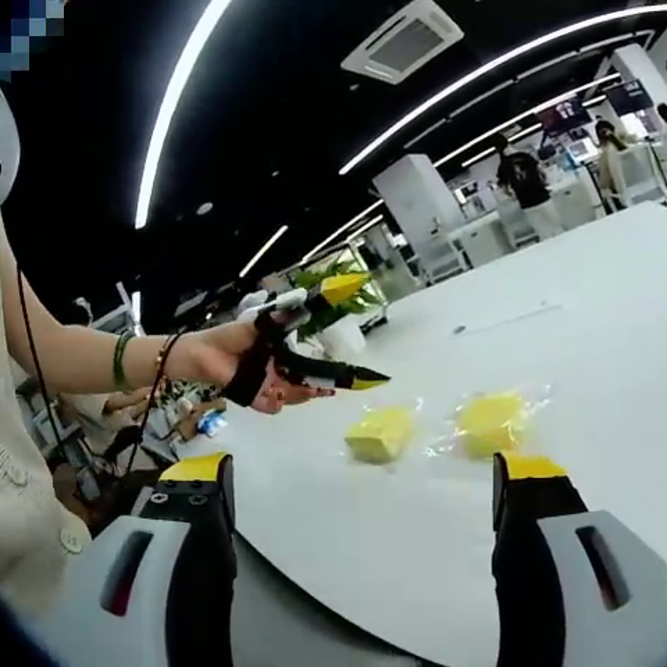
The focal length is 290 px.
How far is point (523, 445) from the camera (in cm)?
26.5
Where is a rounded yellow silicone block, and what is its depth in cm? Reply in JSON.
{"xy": [491, 420], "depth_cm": 28.4}
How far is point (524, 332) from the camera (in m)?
0.473
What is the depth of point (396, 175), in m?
5.399
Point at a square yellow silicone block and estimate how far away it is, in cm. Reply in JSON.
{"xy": [377, 438], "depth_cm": 37.9}
